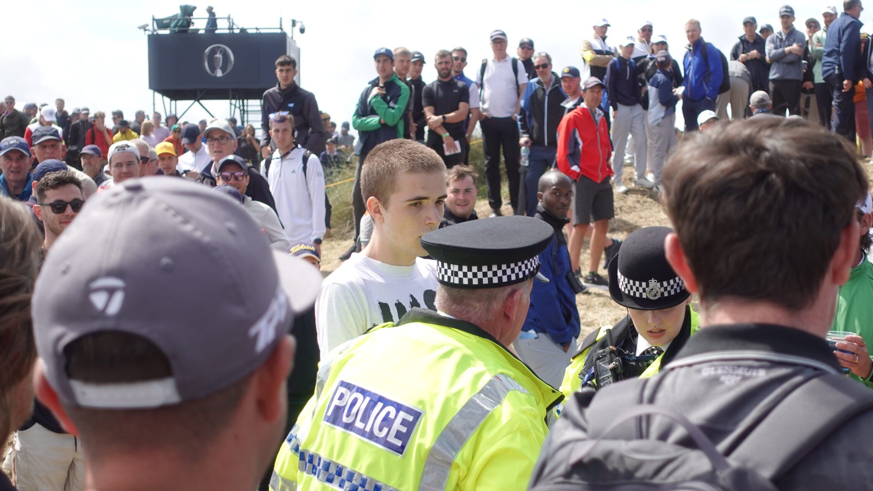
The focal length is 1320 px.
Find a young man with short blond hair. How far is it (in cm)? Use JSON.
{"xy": [387, 248], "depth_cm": 362.9}
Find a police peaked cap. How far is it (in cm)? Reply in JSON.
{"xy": [488, 251], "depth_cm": 272.9}
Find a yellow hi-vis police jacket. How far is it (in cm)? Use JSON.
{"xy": [411, 455], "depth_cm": 245.5}
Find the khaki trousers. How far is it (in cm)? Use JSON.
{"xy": [47, 467], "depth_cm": 356.6}
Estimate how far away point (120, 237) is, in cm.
168.9
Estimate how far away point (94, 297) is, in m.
1.674
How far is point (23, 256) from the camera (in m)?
2.227
